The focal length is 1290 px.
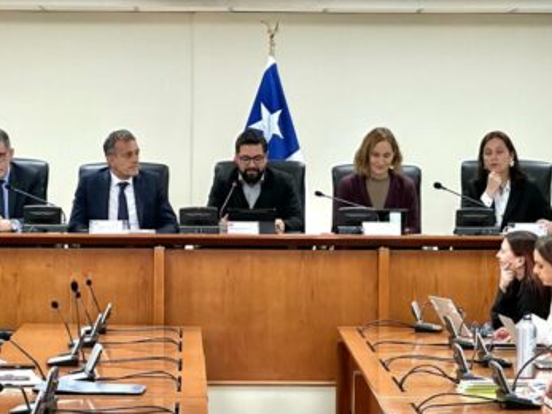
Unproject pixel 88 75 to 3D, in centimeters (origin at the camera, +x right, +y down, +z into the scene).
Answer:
(-156, -109, 1074)

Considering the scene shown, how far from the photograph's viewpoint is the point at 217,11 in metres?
10.7

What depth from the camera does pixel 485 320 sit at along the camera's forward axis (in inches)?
244

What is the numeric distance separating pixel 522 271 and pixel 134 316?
5.83 ft

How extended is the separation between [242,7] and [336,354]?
192 inches

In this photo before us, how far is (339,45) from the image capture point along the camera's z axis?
10.8m

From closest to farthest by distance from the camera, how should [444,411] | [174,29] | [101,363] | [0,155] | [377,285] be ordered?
[444,411] < [101,363] < [377,285] < [0,155] < [174,29]

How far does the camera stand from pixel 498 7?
10399 mm

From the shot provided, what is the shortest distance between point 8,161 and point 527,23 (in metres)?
5.27

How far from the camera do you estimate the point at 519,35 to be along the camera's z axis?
10.9 meters

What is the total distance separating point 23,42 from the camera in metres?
10.7

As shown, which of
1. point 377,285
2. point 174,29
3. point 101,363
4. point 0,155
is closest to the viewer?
point 101,363

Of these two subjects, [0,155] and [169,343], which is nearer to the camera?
[169,343]

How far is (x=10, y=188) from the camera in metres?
7.16

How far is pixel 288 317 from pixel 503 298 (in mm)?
984

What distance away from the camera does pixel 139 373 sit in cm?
448

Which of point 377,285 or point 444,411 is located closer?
point 444,411

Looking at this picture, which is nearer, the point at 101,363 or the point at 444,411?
the point at 444,411

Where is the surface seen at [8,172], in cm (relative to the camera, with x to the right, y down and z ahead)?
(-152, -19, 731)

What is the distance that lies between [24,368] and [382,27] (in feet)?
22.3

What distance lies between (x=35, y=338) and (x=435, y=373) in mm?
1782

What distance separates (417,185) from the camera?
783cm

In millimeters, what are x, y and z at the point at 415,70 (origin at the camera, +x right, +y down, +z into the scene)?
(1172, -1138, 10878)
